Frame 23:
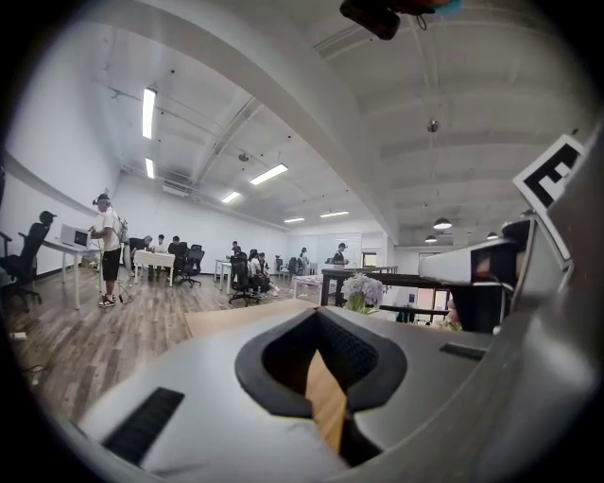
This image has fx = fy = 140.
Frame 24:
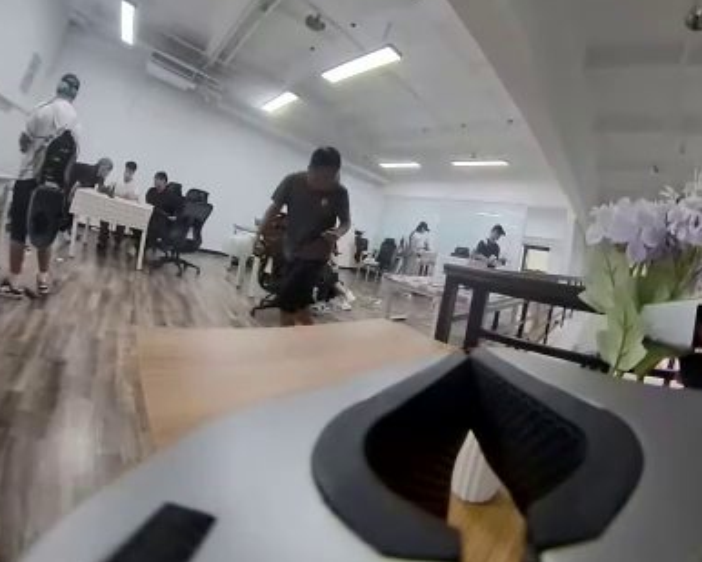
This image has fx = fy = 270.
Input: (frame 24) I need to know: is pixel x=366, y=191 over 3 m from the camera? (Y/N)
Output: Y
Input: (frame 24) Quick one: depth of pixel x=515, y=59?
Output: 0.90 m
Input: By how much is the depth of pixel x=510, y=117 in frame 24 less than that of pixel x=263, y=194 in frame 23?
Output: 1.85 m
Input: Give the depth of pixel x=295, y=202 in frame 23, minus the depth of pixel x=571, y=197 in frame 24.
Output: 3.01 m
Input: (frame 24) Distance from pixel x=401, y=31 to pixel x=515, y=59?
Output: 2.22 m
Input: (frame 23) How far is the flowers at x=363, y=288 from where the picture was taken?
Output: 0.36 m
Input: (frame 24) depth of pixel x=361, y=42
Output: 2.72 m
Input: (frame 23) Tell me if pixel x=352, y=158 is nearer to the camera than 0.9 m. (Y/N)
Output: N
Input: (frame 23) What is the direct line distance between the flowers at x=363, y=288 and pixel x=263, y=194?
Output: 5.38 m
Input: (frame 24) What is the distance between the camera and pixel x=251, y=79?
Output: 4.28 m
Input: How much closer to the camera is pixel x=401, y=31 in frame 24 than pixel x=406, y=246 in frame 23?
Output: 3.57 m
